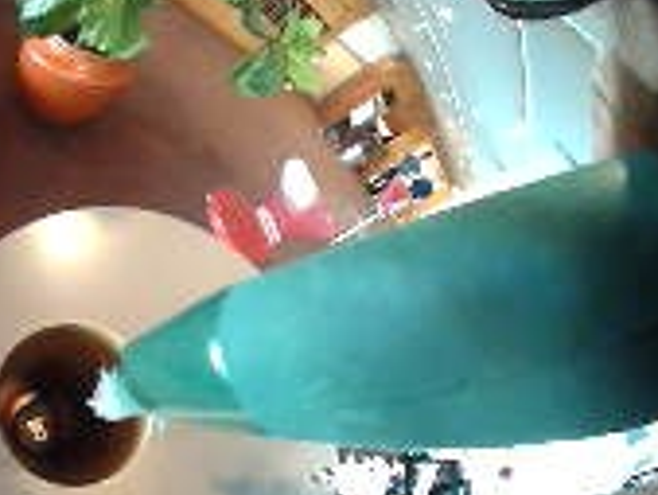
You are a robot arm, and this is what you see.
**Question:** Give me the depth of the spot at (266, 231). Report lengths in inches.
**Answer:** It's about 65.4 inches away.

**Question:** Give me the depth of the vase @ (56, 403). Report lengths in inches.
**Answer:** It's about 8.9 inches away.

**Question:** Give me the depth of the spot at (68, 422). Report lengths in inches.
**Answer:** It's about 8.6 inches away.

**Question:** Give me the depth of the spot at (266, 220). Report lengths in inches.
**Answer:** It's about 66.3 inches away.

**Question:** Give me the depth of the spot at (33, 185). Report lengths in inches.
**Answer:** It's about 37.4 inches away.

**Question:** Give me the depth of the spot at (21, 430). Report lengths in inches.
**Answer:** It's about 6.4 inches away.

